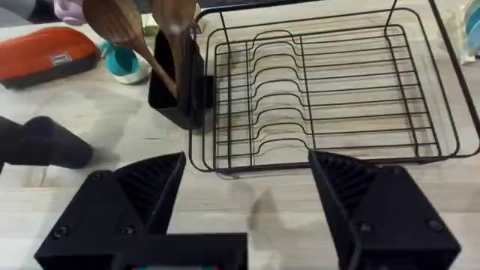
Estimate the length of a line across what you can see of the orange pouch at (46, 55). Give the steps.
Actual span ≈ 10.8 cm
Opposite edges: (40, 30), (52, 79)
Span in the image = √((52 − 40)² + (79 − 30)²) = 50 px
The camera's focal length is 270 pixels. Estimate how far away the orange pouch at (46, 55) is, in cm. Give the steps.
Distance = focal length × actual span ÷ span in the image = 270 × 10.8 ÷ 50 = 58.3 cm
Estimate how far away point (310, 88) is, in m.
0.52
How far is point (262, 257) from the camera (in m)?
0.43
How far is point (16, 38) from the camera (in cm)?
54.0
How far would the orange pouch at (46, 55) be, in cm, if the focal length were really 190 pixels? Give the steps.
Distance = focal length × actual span ÷ span in the image = 190 × 10.8 ÷ 50 = 41.0 cm
